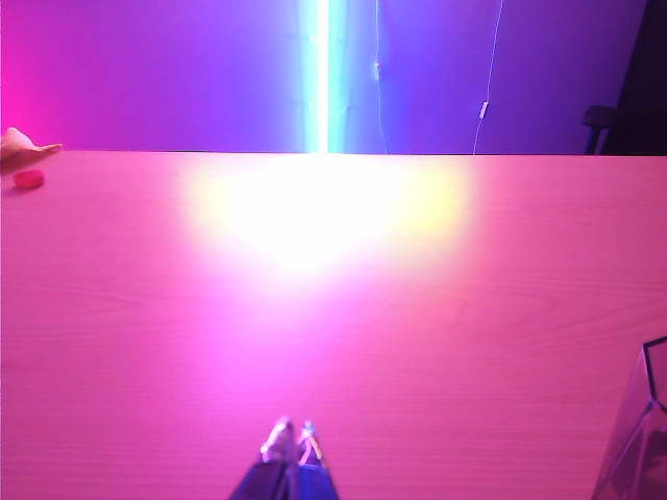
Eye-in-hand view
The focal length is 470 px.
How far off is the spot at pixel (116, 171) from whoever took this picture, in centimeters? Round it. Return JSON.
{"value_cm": 65}
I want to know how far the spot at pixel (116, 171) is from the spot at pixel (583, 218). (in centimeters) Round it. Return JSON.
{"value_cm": 59}
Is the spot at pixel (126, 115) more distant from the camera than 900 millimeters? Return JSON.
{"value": true}
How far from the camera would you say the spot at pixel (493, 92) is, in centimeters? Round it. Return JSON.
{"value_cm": 189}
